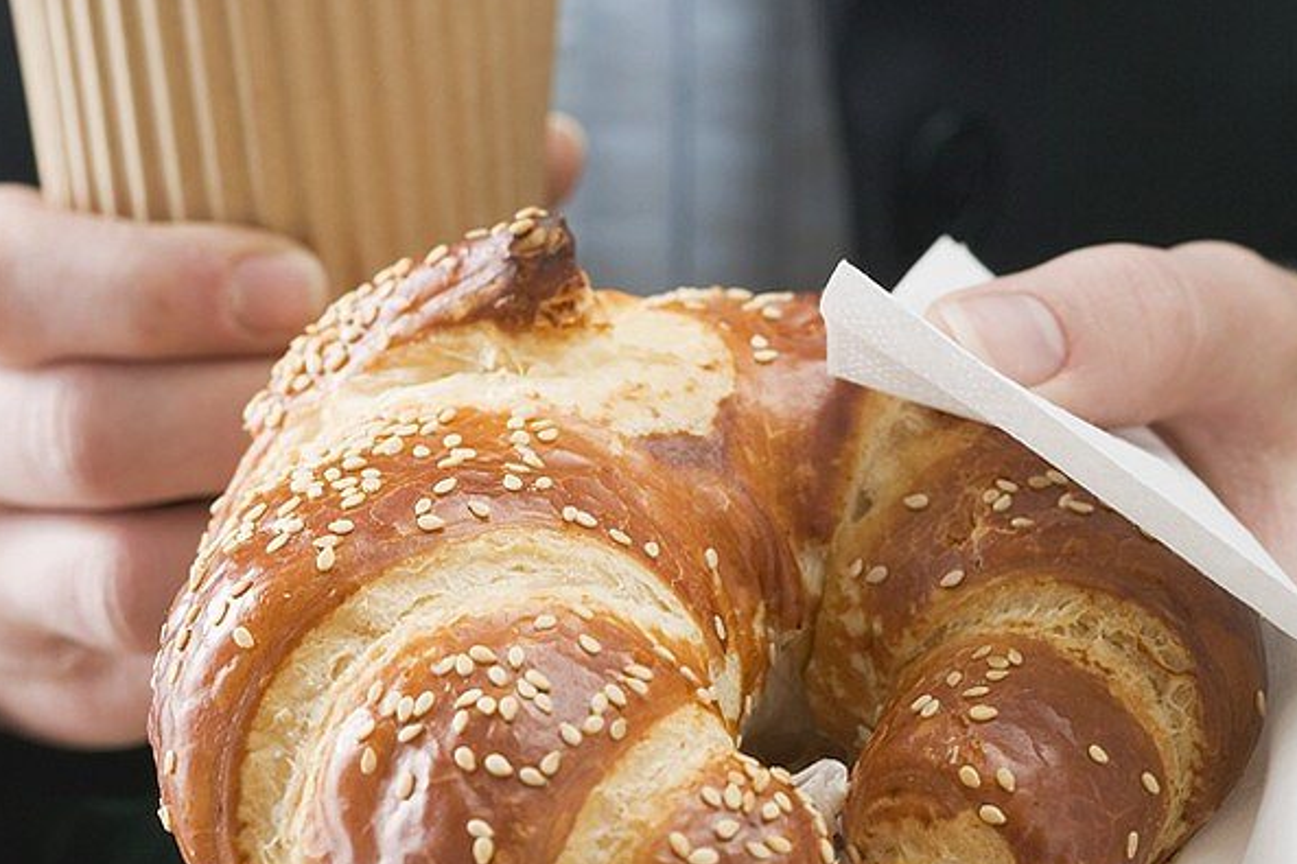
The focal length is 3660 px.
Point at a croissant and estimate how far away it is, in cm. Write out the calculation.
Location: (635, 683)
Endpoints: (173, 615), (1241, 760)
Size in pixels = √((1241 - 173)² + (760 - 615)²) = 1078 px
Actual size ≈ 13.0 cm
Distance from the camera = focal length · actual size / size in pixels = 3660 · 13.0 / 1078 = 44.1 cm
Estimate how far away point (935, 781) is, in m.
0.439
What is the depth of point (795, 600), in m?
0.470
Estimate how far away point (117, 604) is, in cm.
54.0
